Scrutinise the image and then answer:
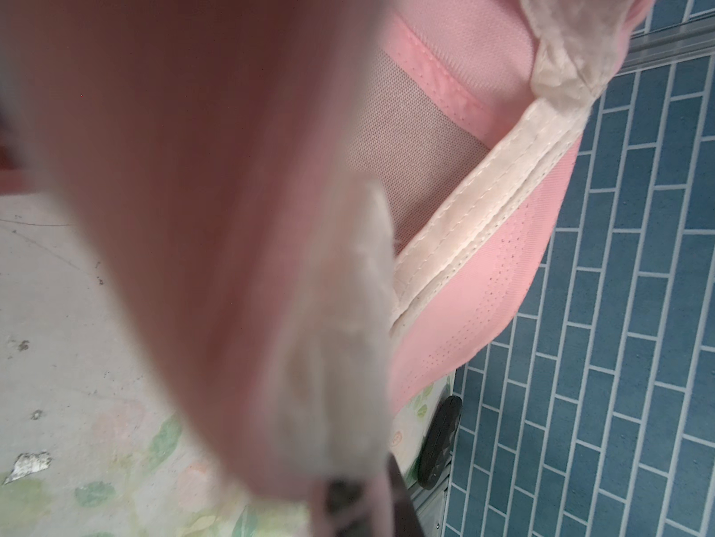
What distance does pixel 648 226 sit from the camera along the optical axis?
0.47m

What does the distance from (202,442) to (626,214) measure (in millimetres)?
651

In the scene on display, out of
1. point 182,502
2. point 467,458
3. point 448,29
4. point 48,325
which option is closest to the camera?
point 448,29

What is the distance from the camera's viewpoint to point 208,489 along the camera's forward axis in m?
0.23

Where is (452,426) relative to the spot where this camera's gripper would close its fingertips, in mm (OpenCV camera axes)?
(171, 216, 438)

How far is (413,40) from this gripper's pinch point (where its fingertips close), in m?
0.13

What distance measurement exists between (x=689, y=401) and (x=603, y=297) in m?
0.17

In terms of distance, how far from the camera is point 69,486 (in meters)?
0.17

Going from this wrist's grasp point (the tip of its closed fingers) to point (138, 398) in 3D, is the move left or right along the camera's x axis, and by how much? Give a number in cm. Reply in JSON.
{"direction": "left", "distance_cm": 14.2}

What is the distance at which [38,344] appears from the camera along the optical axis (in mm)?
157

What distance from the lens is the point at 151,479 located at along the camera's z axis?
200 millimetres

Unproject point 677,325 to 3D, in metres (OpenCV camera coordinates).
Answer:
(0.484, 0.080, 0.431)

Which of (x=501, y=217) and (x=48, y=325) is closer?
(x=501, y=217)

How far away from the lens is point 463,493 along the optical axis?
0.62 meters

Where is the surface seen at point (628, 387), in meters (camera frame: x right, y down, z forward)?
(0.439, 0.180, 0.458)

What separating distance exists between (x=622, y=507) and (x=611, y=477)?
0.142 feet

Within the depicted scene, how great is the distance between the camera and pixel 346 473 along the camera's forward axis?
0.254 feet

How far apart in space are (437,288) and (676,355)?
0.56m

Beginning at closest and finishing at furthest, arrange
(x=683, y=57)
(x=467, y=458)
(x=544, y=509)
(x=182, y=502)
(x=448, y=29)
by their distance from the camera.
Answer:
(x=448, y=29) < (x=182, y=502) < (x=683, y=57) < (x=544, y=509) < (x=467, y=458)

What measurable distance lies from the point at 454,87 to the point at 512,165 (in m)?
0.03

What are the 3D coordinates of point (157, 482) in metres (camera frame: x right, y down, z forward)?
(-0.137, 0.137, 0.202)

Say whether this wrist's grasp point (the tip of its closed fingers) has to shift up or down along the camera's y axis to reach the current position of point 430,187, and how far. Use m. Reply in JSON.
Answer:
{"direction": "up", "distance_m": 0.084}

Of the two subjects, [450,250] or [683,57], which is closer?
[450,250]

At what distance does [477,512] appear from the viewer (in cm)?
59.9

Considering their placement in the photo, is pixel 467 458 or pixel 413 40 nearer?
pixel 413 40

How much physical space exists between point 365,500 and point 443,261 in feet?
0.25

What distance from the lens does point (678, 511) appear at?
406mm
